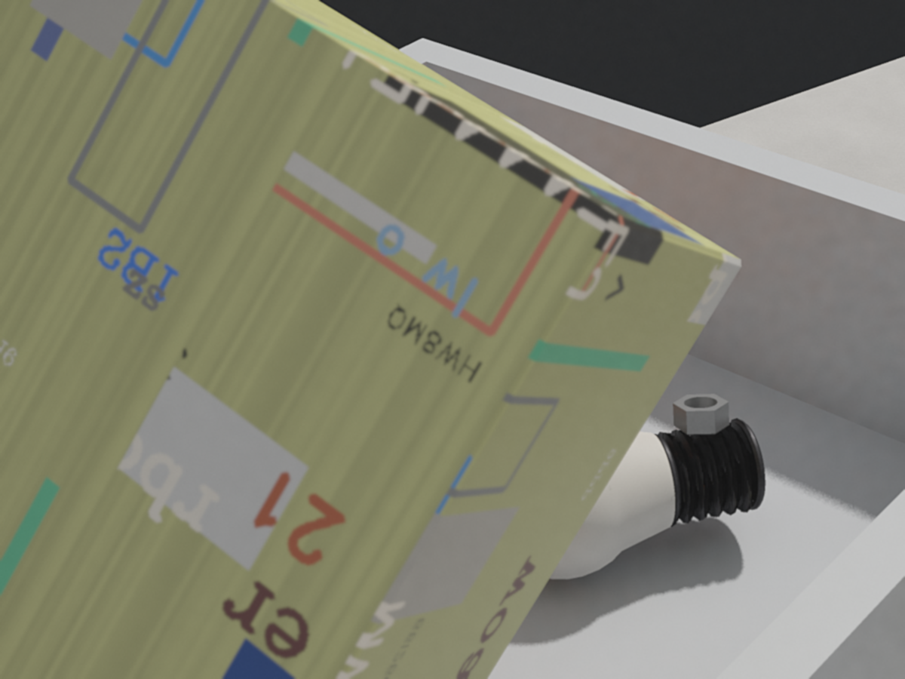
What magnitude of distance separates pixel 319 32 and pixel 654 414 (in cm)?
32.5

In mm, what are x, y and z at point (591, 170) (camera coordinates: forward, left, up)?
(256, -21, 25)

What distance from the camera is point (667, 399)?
529 mm

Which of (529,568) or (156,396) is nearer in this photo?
(156,396)

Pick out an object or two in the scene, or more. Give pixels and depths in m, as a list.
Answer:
- nut (700, 414): 0.454 m

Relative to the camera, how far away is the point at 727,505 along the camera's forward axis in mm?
460

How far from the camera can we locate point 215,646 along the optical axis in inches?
8.49

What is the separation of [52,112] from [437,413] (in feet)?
0.227

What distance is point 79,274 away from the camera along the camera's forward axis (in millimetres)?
226

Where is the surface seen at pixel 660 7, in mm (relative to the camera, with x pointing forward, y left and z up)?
(986, -119, 191)

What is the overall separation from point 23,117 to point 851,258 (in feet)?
1.023

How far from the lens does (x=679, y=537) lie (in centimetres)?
47.4

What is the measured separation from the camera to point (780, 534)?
474 millimetres

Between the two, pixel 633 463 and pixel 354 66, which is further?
pixel 633 463

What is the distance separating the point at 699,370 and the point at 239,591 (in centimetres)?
34.5

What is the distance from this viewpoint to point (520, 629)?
0.445 metres

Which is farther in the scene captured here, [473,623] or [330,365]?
[473,623]

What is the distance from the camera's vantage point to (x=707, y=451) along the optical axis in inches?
17.94
